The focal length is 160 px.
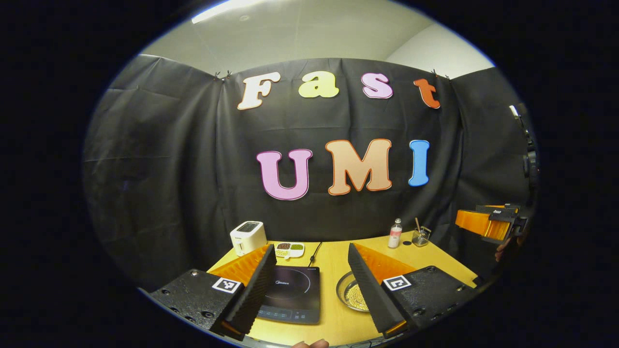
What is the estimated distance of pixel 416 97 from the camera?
0.663 meters

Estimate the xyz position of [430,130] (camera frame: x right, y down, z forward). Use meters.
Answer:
(0.716, -0.319, 0.671)

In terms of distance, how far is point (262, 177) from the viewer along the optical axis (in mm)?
815

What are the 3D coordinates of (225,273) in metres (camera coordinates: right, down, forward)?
(-0.060, 0.078, 0.077)

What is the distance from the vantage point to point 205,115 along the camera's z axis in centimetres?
76.4

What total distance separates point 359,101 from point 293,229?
891 mm

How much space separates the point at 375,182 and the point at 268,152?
59.1cm

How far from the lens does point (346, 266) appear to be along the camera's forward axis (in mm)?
570

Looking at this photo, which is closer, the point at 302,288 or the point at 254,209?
the point at 302,288

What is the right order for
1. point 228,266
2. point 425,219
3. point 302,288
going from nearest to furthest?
point 228,266 → point 302,288 → point 425,219

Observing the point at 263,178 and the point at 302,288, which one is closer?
the point at 302,288

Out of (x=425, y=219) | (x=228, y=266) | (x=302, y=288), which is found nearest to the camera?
(x=228, y=266)

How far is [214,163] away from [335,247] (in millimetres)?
919

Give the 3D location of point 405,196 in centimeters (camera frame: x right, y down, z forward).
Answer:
(53.2, 12.4, 74.0)

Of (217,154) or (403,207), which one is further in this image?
(217,154)

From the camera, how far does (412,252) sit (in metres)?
0.568

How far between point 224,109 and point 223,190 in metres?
0.610

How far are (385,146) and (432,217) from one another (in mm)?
620

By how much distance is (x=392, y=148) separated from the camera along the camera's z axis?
71.5cm

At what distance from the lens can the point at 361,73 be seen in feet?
2.305

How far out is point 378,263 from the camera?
98mm

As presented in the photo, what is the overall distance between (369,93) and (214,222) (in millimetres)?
1279

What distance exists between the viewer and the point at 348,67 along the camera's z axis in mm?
709
